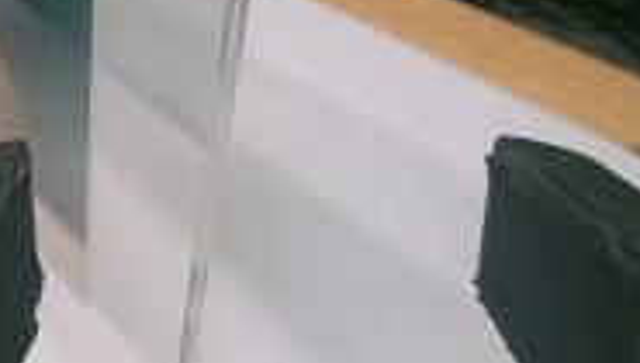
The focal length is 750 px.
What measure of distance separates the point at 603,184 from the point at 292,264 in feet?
0.81

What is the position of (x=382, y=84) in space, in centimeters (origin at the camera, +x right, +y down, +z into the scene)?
(3.4, -5.5, 43.6)

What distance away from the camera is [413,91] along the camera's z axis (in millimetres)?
432

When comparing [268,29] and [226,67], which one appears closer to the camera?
[226,67]

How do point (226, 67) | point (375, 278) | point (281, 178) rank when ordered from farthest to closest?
1. point (281, 178)
2. point (375, 278)
3. point (226, 67)

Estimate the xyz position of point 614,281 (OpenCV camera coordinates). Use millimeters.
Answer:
(27, 9, 78)

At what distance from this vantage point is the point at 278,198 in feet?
1.18

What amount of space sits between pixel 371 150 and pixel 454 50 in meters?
0.15

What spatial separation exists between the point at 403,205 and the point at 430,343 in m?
0.08

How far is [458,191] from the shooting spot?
37.3cm

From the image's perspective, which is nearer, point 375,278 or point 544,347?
point 544,347

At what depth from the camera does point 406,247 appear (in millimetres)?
343

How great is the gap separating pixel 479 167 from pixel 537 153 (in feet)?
0.97

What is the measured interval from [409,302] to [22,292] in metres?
0.24

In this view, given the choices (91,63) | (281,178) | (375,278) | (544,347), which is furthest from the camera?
(281,178)

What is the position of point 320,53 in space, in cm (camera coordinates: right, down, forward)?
(-0.1, -7.7, 45.6)

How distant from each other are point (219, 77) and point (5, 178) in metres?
0.07

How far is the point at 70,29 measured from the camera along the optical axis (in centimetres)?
18.1

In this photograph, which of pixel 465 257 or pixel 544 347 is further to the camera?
pixel 465 257

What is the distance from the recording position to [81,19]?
0.577ft

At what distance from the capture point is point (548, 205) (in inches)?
3.49

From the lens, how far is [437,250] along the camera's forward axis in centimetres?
34.3

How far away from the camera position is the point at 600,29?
6.378ft
